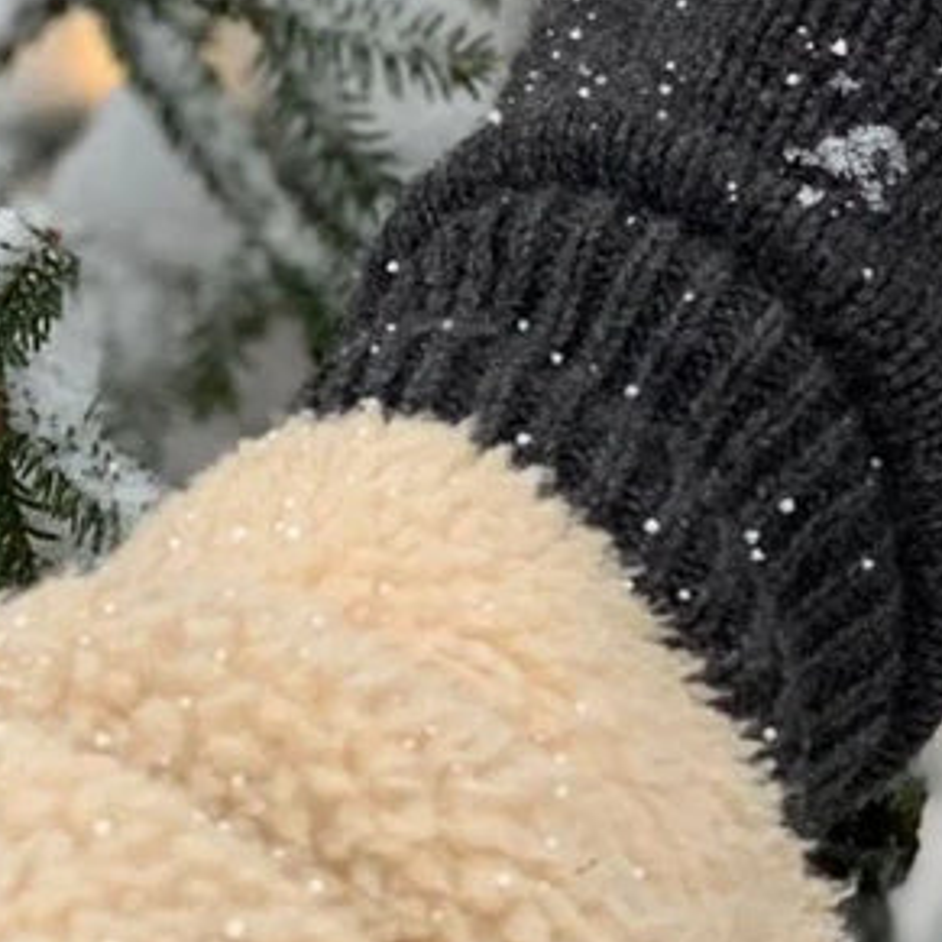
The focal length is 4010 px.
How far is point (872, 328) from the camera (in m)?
0.50
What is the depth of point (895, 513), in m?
0.51
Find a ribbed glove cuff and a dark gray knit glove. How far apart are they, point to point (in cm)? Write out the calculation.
Ribbed glove cuff: at (671, 454), depth ≈ 48.8 cm
Dark gray knit glove: at (830, 218), depth ≈ 50.0 cm
Gap in the image plane ≈ 3.4 cm
Depth gap = 50.0 - 48.8 = 1.2 cm
Straight-line distance = sqrt(gap in the image plane^2 + depth gap^2) = sqrt(3.4^2 + 1.2^2) = 3.6 cm
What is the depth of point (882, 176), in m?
0.51
